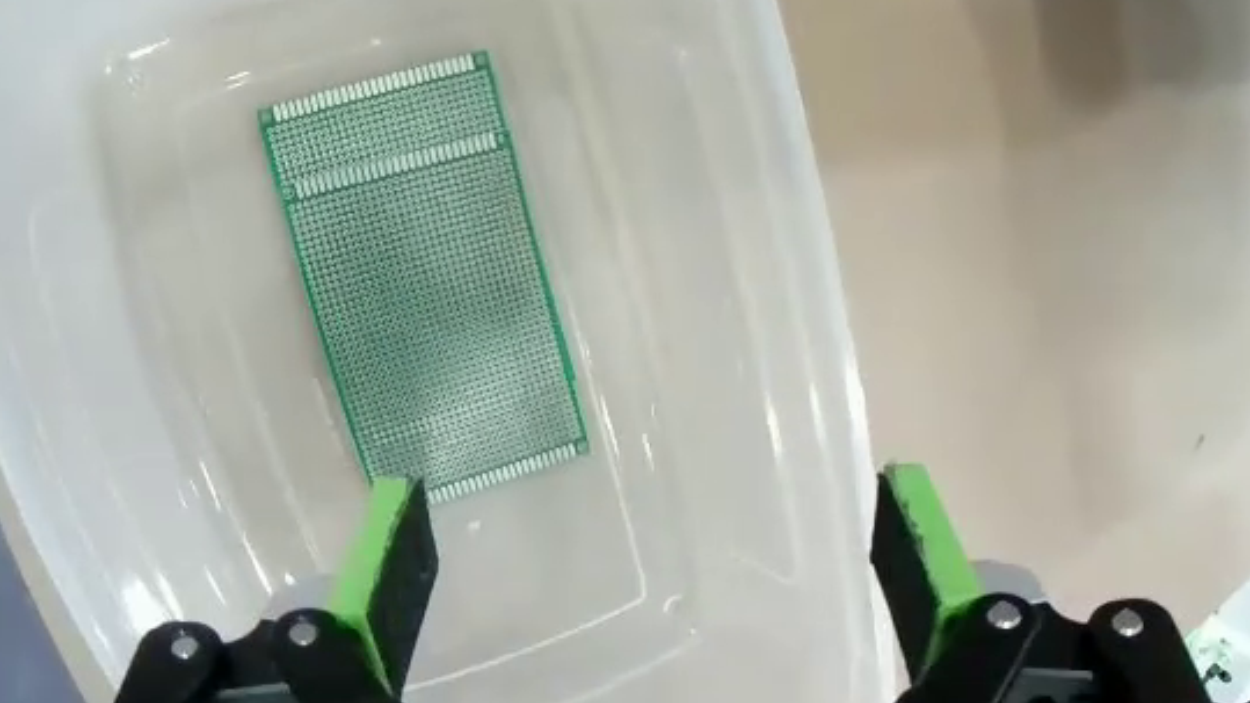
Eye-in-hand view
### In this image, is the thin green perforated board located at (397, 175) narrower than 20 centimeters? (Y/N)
Y

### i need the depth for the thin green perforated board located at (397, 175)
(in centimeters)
Depth: 26.6 centimeters.

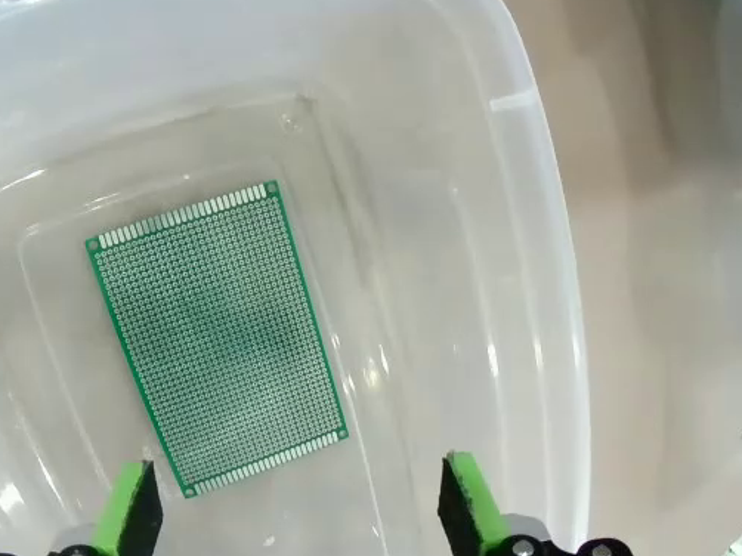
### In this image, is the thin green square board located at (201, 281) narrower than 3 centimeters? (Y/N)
N

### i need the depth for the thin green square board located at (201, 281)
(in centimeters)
Depth: 20.9 centimeters.

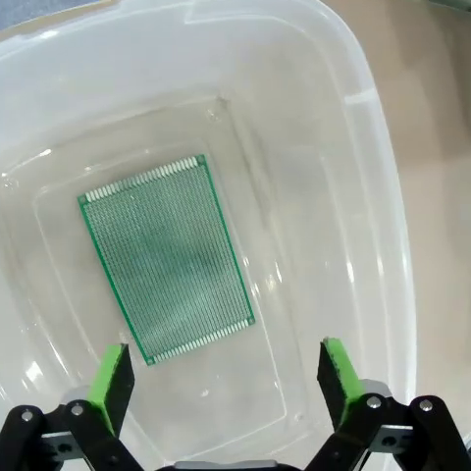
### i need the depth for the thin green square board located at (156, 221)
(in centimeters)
Depth: 20.8 centimeters.

